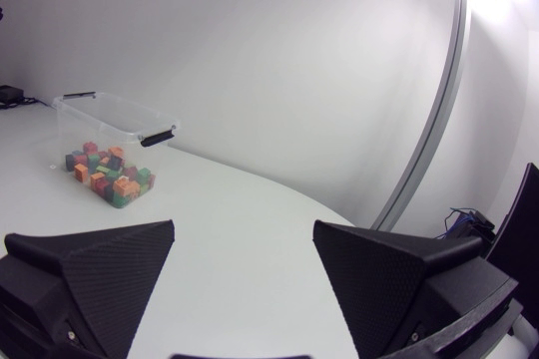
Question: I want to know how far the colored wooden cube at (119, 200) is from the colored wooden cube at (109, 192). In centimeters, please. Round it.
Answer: 3

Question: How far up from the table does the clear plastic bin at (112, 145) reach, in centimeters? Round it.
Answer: 18

